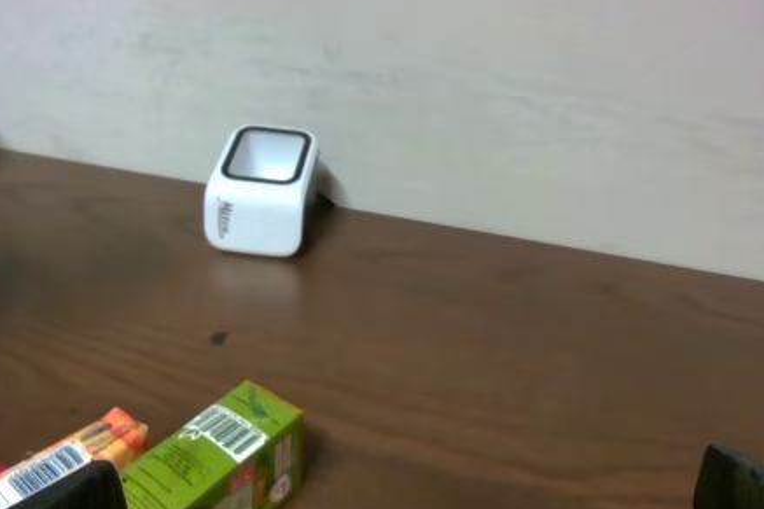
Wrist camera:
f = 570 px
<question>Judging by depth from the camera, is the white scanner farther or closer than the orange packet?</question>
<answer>Farther.</answer>
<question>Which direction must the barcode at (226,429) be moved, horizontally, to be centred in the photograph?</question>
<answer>Right.</answer>
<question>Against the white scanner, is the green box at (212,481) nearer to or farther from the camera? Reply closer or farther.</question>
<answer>Closer.</answer>
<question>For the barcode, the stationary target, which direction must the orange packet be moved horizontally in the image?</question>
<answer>Right.</answer>
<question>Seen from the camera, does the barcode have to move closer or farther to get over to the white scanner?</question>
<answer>Farther.</answer>
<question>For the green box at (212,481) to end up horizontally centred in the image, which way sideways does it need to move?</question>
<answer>Right.</answer>
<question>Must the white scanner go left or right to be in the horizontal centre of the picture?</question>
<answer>Right.</answer>
